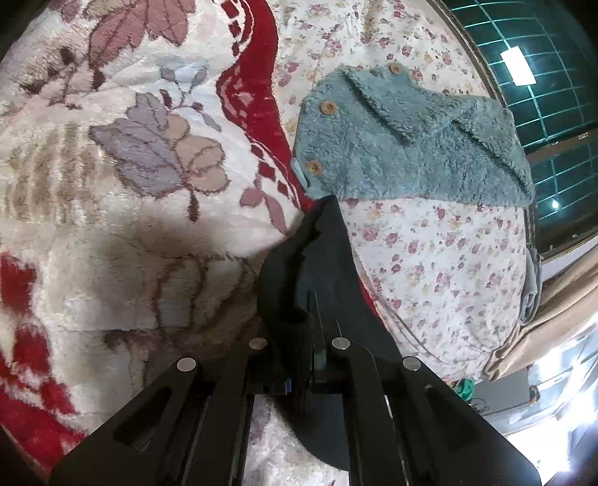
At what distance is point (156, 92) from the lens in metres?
0.156

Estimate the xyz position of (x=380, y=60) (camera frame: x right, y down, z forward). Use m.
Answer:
(0.170, -0.367, 0.328)

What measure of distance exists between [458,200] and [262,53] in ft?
1.618

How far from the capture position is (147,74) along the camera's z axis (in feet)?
0.456

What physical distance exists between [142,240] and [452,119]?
54.7 cm

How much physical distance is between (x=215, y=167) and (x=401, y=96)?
375 millimetres

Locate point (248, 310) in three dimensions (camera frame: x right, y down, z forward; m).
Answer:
(-0.033, 0.047, 0.154)

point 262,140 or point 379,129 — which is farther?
point 379,129

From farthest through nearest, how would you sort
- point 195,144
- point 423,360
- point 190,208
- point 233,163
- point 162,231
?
point 423,360 > point 233,163 > point 195,144 > point 190,208 > point 162,231

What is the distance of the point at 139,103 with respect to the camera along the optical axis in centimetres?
13.6

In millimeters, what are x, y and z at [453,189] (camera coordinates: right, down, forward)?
(342, -119, 406)

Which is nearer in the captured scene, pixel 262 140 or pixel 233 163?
pixel 233 163

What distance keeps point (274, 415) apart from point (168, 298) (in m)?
0.098

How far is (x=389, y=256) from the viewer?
0.445 metres

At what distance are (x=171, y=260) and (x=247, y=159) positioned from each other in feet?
0.518

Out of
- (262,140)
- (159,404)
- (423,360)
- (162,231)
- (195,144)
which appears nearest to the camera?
(159,404)

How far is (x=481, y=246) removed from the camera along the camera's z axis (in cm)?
46.2

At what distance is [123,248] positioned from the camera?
103 mm

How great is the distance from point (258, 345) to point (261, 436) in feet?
0.249

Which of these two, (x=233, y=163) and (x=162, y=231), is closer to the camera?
(x=162, y=231)

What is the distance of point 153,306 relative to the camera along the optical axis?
108mm

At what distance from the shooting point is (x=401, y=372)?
65 millimetres

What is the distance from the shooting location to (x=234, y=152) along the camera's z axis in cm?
22.6
